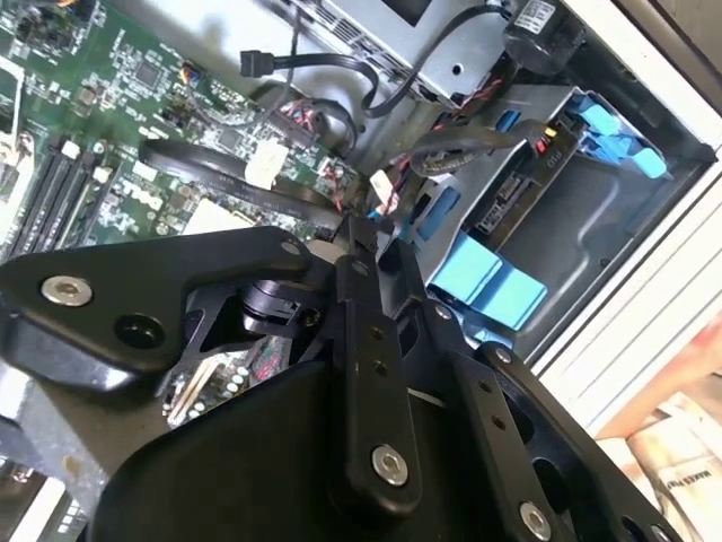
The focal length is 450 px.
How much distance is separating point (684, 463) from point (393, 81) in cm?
58.3

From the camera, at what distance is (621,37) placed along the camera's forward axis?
0.156 meters

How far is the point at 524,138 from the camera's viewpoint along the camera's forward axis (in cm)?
17.8

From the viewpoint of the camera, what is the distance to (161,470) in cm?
5.5

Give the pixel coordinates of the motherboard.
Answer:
(125, 102)

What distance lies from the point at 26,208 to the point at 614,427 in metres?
0.655

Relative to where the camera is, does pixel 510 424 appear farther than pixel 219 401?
No

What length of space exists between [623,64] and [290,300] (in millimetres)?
149

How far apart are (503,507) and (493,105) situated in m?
0.209

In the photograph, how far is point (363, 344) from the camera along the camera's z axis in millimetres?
86

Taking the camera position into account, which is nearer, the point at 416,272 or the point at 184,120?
the point at 416,272

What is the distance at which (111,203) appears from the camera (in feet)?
0.963

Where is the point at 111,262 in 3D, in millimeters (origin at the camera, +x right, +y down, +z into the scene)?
(-43, -1, 76)

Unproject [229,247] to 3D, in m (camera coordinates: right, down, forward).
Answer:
(-0.028, -0.005, 0.097)

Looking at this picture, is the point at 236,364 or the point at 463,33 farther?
the point at 236,364

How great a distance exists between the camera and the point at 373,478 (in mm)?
61

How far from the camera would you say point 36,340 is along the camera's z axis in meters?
0.061

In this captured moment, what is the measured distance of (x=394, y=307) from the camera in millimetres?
127
